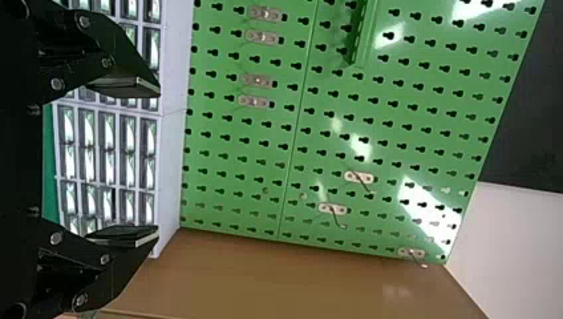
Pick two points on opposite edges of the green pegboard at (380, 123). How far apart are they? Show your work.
Physical size ≈ 85.1 cm
Edge pixels: (191, 109), (494, 132)
Size in the image = √((494 − 191)² + (132 − 109)²) = 304 px
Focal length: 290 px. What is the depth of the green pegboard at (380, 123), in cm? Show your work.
Depth = focal length × physical size / size in the image = 290 × 85.1 / 304 = 81.2 cm
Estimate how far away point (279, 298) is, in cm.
71.4
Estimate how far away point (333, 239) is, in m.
0.91
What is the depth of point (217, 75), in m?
0.77
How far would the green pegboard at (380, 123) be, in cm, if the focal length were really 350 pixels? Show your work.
Depth = focal length × physical size / size in the image = 350 × 85.1 / 304 = 98.0 cm
